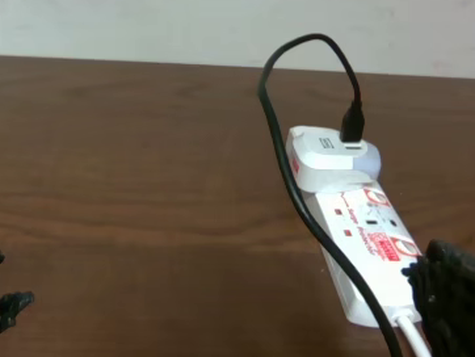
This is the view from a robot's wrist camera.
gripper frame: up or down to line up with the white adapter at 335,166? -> You'd move down.
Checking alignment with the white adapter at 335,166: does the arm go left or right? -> Right, judging by the image.
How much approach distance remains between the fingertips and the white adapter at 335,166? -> It's 8.6 in.
